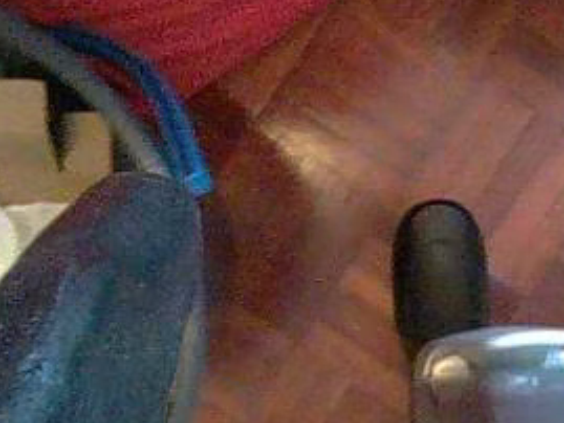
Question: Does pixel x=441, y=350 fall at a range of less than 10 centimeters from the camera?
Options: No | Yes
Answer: No

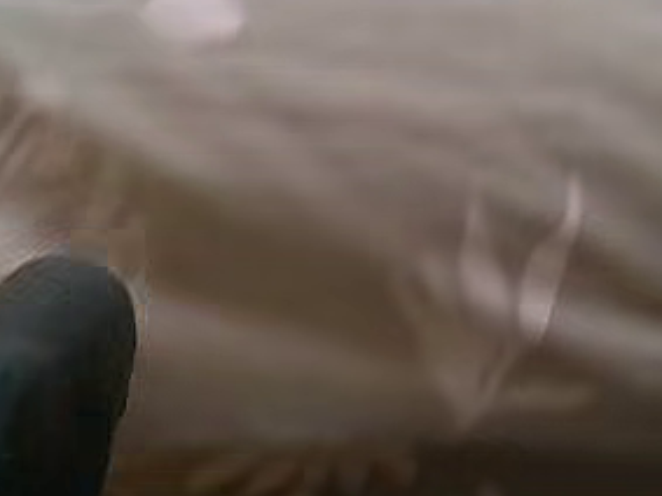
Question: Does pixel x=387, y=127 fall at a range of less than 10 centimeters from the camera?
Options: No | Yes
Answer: No

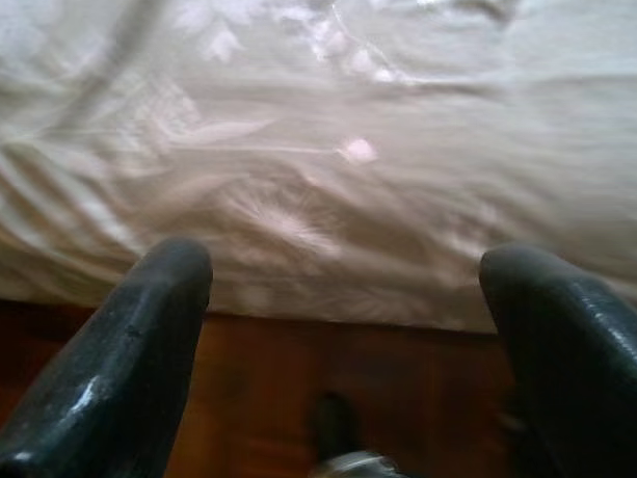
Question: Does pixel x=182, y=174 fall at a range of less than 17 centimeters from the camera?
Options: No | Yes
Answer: No

